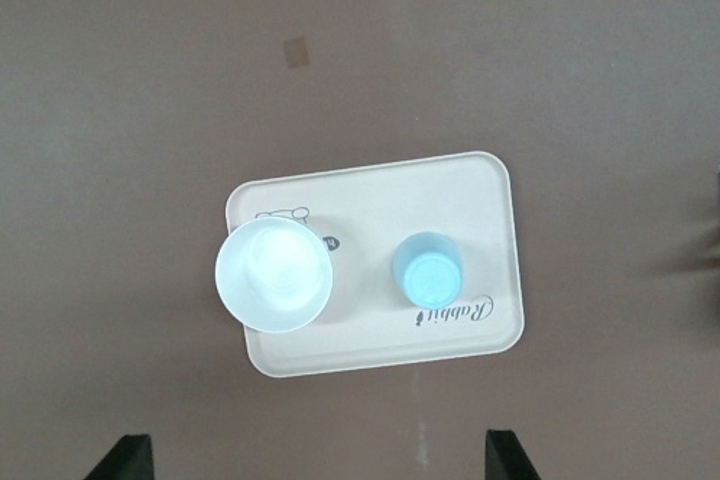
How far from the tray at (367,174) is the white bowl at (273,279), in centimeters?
In the real scene, the white bowl at (273,279) and the tray at (367,174) are separated by 15.2 cm, point to point.
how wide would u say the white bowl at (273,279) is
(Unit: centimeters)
The white bowl at (273,279) is approximately 11.9 cm in width.
